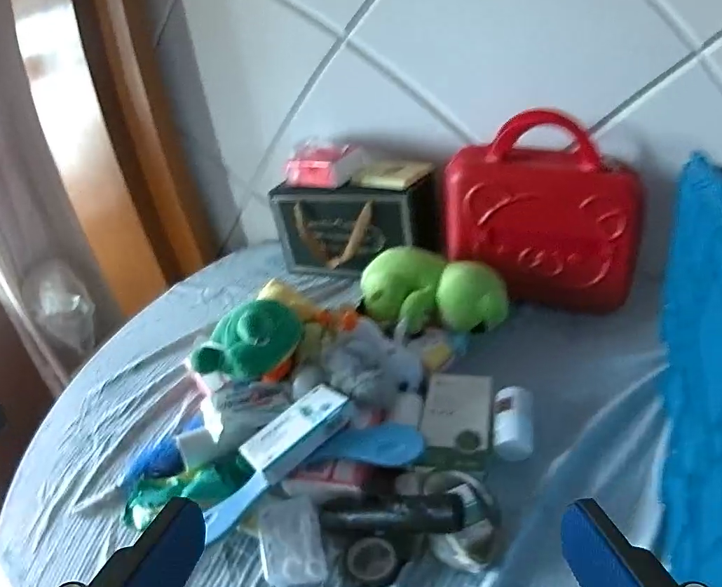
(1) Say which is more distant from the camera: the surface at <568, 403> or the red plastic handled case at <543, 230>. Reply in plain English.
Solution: Of the surface at <568, 403> and the red plastic handled case at <543, 230>, the one sitting further away is the red plastic handled case at <543, 230>.
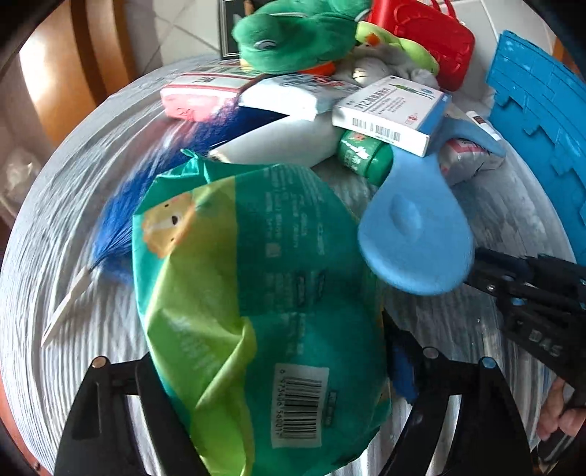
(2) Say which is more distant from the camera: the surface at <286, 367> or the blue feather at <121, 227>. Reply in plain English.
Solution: Of the surface at <286, 367> and the blue feather at <121, 227>, the one sitting further away is the blue feather at <121, 227>.
